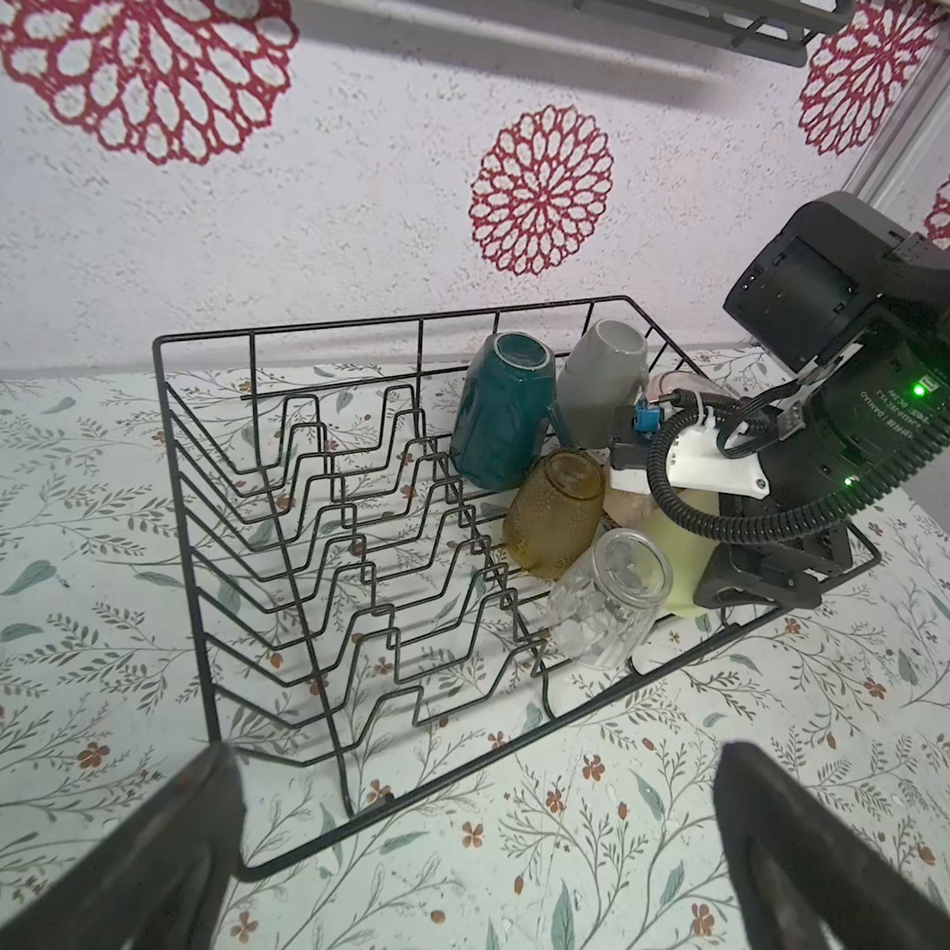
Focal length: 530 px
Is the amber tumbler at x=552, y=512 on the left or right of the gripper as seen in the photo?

Right!

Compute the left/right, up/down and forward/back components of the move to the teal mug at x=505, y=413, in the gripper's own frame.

The hand-frame displacement from the fingertips to the teal mug at x=505, y=413 is 0.8 cm right, 6.5 cm down and 33.3 cm forward.

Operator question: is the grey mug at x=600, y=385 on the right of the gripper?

yep

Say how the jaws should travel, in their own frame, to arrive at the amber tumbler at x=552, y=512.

You'd move 4.3 cm right, 11.7 cm down and 27.7 cm forward.

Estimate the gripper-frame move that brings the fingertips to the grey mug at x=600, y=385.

In the end effector's own frame, reaching the grey mug at x=600, y=385 takes a move of 9.8 cm right, 6.9 cm down and 41.1 cm forward.

